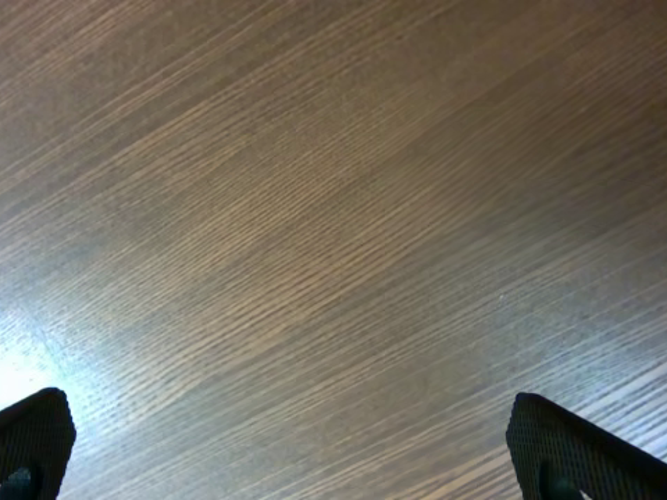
Give me the range from the camera to point (35, 438). (Unit: cm)

approx. 7.7 cm

Find the depth of point (89, 367). (Unit: cm)

approx. 25.5 cm

distance camera point (391, 221)
(Unit: cm)

approx. 25.5 cm

